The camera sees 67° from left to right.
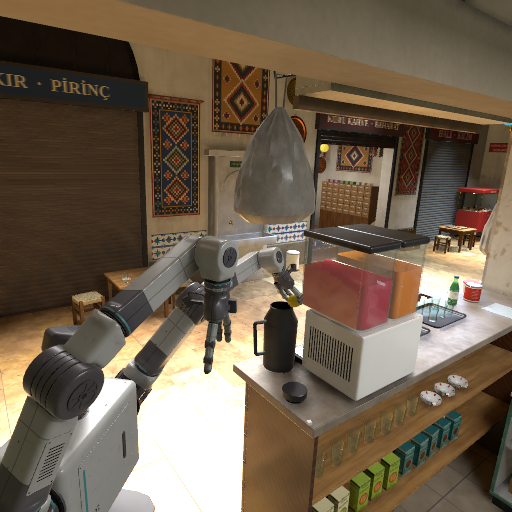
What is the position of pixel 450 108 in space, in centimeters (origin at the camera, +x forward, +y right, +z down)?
(212.8, 106.8, -81.0)

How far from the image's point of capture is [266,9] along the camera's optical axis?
1.00m

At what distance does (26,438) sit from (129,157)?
5251 mm

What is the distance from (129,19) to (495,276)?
114.56 inches

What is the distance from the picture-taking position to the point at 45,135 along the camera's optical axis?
4.79 meters

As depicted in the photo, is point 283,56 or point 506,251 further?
point 506,251

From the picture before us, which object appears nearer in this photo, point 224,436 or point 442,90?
point 442,90

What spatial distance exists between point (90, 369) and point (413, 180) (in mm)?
10083

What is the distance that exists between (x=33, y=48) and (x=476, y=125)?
4.77 meters

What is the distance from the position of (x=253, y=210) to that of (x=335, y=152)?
34.666 feet

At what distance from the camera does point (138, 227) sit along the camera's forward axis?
5.74 metres

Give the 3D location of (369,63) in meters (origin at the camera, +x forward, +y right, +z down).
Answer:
(1.265, 0.370, -0.628)

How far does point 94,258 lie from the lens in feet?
17.94

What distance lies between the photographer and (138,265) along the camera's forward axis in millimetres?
5875

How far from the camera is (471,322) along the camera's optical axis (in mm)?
2298

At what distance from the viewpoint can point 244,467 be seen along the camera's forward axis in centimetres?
183.3

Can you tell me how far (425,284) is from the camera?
698.5cm

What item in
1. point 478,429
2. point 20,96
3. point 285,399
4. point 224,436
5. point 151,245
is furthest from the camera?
point 151,245

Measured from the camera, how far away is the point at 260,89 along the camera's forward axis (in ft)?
21.12

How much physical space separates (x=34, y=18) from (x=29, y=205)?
4551 mm

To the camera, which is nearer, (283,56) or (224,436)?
(283,56)

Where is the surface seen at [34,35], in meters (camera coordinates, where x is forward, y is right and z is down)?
(4.504, -2.574, -2.563)

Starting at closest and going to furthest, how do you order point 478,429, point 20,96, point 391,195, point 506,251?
point 478,429
point 506,251
point 20,96
point 391,195
